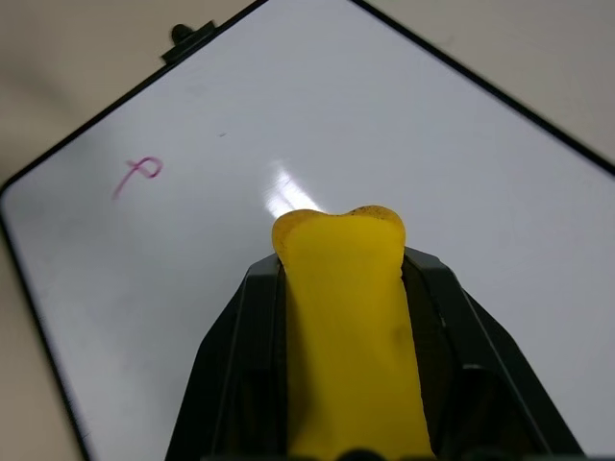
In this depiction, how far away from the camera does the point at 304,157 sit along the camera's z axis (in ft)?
0.51

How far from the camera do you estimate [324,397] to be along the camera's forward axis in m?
0.08

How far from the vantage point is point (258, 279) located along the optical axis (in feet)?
0.27

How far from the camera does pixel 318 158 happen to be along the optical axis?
0.509 feet

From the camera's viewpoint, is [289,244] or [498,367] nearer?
[498,367]

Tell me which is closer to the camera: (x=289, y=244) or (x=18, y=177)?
(x=289, y=244)

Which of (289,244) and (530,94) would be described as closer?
(289,244)

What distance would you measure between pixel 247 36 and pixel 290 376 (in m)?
0.17

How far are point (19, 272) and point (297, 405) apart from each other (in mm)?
150

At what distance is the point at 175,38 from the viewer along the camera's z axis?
19.5cm

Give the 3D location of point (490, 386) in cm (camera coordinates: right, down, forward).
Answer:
(3.1, 2.6, 6.1)

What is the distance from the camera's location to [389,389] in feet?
0.26

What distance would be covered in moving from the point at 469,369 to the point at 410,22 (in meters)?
0.17

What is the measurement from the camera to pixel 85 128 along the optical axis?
188 mm

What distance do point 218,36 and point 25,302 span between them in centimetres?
15.4

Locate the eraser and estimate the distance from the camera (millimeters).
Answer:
[350, 327], 81 millimeters

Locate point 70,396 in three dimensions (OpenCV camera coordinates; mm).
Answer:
(-87, 62, 140)

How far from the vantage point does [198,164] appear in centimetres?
16.5
